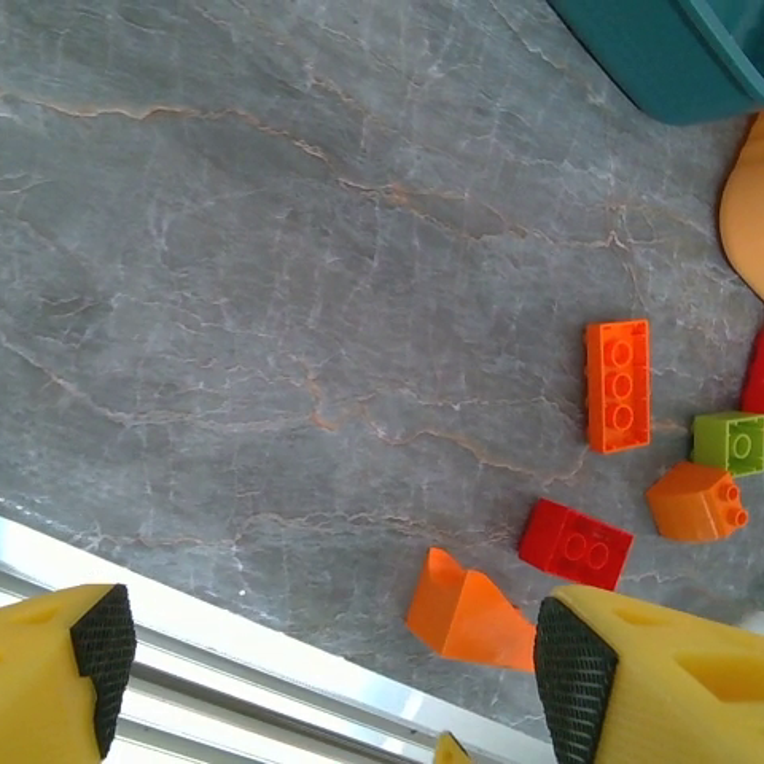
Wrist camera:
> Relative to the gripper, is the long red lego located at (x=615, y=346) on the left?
no
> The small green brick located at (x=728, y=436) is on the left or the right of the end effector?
right
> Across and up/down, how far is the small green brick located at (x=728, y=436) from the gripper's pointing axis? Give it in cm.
right by 20.6 centimeters / down by 9.5 centimeters
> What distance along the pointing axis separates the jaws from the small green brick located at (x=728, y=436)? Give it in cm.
21.4 centimeters
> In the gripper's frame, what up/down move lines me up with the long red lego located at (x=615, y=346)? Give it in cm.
down by 4.4 centimeters
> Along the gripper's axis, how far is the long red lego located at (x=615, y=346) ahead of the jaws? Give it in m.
0.214 meters
